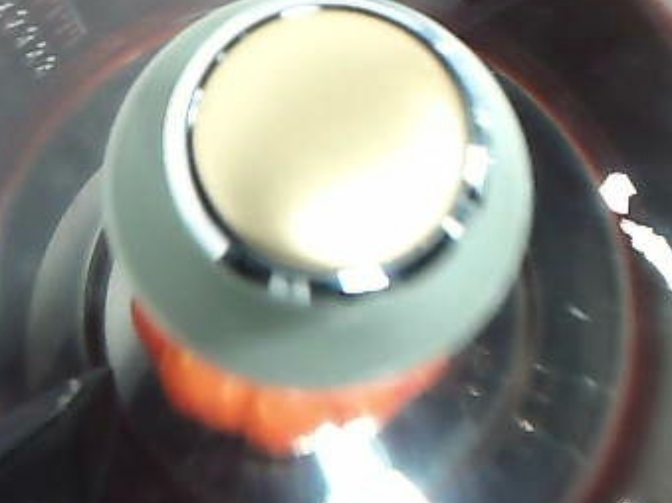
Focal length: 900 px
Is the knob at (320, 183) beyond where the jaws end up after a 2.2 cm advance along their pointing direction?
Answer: No
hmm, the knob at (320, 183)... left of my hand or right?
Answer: Left
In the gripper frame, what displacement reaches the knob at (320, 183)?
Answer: Left 1.3 cm, up 3.0 cm, forward 1.0 cm
